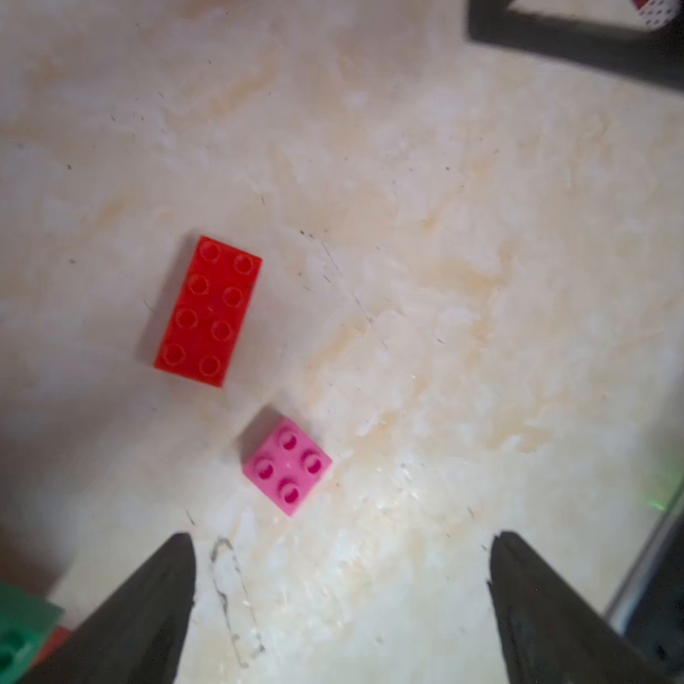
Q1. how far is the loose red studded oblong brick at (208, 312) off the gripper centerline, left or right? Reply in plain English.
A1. The lateral offset of the loose red studded oblong brick at (208, 312) from the gripper fingertips is 2.5 in to the left.

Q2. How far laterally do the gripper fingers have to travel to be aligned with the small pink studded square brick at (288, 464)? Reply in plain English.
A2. The side offset from the fingertips to the small pink studded square brick at (288, 464) works out to 1.0 in to the left.

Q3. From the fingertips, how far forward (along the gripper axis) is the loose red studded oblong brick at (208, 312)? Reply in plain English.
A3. The along-axis distance from the fingertips to the loose red studded oblong brick at (208, 312) works out to 4.3 in.

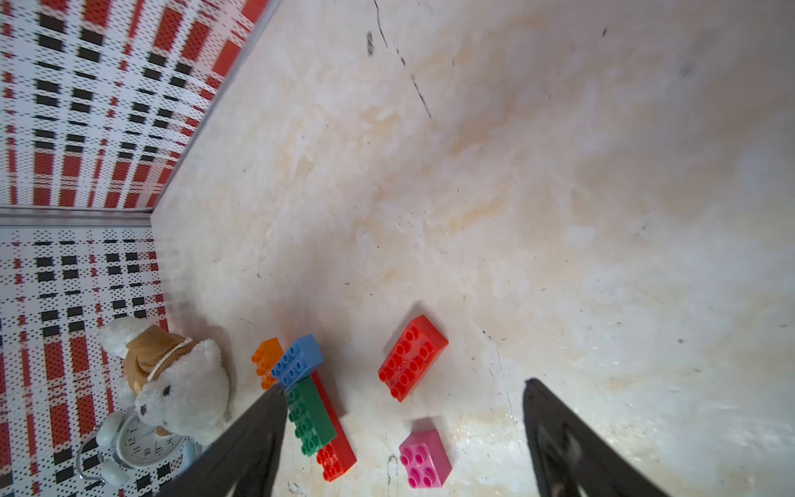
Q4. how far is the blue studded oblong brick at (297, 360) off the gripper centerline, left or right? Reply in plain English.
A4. The lateral offset of the blue studded oblong brick at (297, 360) from the gripper fingertips is 4.2 in to the left.

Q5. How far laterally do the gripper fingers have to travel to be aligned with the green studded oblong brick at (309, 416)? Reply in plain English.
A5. The side offset from the fingertips to the green studded oblong brick at (309, 416) works out to 3.7 in to the left.

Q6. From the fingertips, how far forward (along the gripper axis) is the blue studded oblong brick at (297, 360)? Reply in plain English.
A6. The along-axis distance from the fingertips to the blue studded oblong brick at (297, 360) works out to 5.6 in.

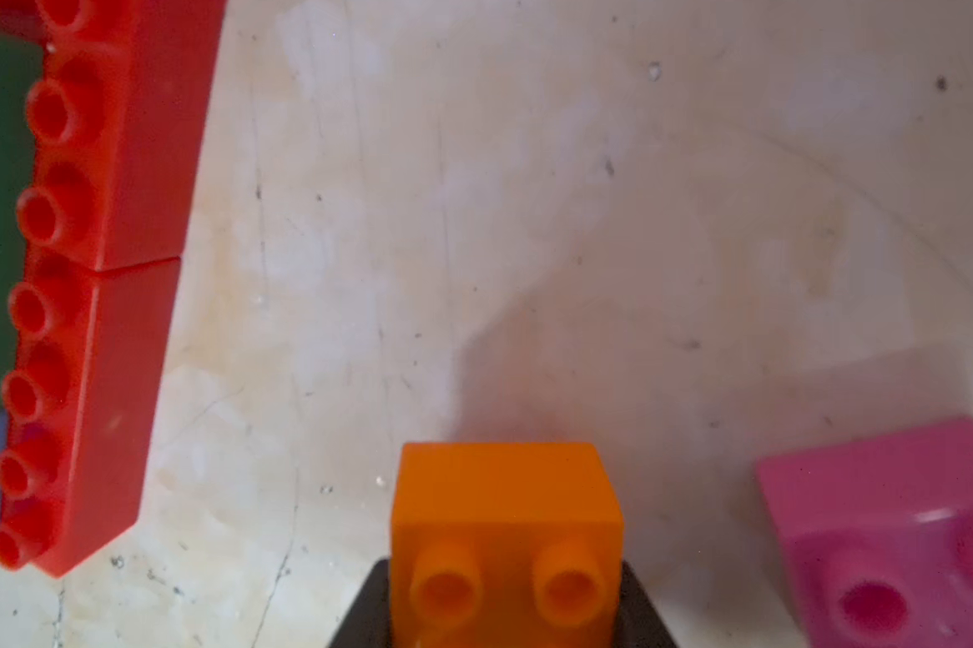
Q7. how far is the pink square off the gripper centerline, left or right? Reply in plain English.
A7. The lateral offset of the pink square from the gripper fingertips is 2.3 in to the right.

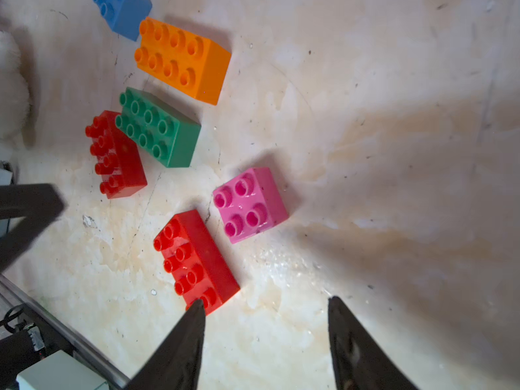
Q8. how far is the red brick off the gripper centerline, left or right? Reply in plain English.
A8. The lateral offset of the red brick from the gripper fingertips is 1.8 in to the left.

